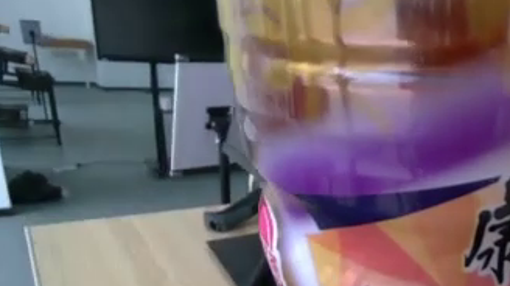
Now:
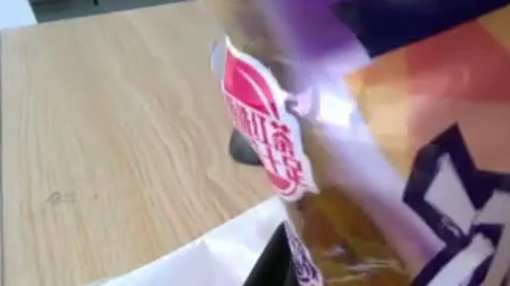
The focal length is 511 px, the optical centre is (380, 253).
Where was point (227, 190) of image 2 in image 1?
out of view
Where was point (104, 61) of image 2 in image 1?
[121, 269]
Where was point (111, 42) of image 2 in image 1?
[124, 250]
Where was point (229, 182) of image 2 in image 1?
out of view
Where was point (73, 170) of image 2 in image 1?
out of view
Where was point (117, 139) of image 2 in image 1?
out of view
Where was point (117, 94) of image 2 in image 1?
out of view
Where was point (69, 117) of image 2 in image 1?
out of view
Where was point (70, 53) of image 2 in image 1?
[92, 258]
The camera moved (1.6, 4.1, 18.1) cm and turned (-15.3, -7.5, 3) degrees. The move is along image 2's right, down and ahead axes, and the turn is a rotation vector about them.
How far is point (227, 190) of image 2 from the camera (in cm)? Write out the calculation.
In image 1: out of view, so can't triangulate
Estimated depth ≈ 28.6 cm
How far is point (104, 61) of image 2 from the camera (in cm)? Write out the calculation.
In image 1: (121, 269)
Lens distortion: small
Corrected for the turn = (121, 269) rotated by (15.3, 7.5, -3) degrees = (193, 145)
Disparity in x = 193 − 104 = 89 px
Pixels from centre = 193 − 380 = -187 px
Depth = (focal length × move right − pixels from centre × move ahead) / disparity = (511 × 1.6 − (-187) × 18.1) / 89 = (817.6 − (-3384.7)) / 89 = 4202.3 / 89 = 47.2 cm
